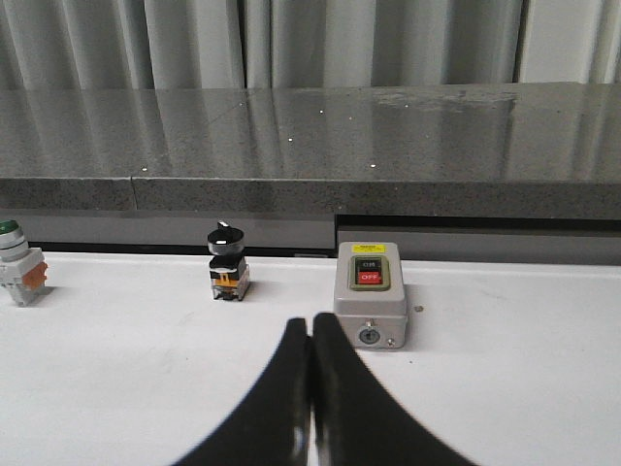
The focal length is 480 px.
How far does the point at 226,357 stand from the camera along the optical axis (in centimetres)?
39.4

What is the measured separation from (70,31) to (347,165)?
866 millimetres

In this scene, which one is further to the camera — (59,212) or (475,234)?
(59,212)

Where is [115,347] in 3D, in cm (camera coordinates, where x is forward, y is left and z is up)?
(41.1, 16.3, -10.7)

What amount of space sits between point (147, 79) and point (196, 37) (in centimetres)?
15.8

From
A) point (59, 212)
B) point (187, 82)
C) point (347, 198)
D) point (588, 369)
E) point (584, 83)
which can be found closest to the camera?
point (588, 369)

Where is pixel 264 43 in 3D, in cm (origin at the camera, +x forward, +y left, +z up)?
(102.6, 9.2, 38.1)

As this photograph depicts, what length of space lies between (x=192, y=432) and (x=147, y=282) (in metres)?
0.217

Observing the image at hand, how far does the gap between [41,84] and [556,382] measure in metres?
1.231

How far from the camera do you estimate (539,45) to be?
0.983m

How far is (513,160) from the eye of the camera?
53.3cm

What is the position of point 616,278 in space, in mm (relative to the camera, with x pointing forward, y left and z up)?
(483, -310, -56)

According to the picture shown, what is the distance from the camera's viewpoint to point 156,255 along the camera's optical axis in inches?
22.09

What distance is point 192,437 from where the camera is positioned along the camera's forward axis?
0.323 m

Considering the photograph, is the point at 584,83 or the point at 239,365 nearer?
the point at 239,365

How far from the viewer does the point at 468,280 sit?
487 mm

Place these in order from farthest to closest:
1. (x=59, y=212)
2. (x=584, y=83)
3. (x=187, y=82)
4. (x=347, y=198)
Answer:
1. (x=187, y=82)
2. (x=584, y=83)
3. (x=59, y=212)
4. (x=347, y=198)

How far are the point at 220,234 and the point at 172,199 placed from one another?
0.337 feet

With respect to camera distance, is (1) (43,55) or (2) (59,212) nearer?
(2) (59,212)

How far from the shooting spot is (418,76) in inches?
42.03

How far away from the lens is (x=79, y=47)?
3.588 ft

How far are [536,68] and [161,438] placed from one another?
3.295ft

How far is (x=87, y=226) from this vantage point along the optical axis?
1.855 ft
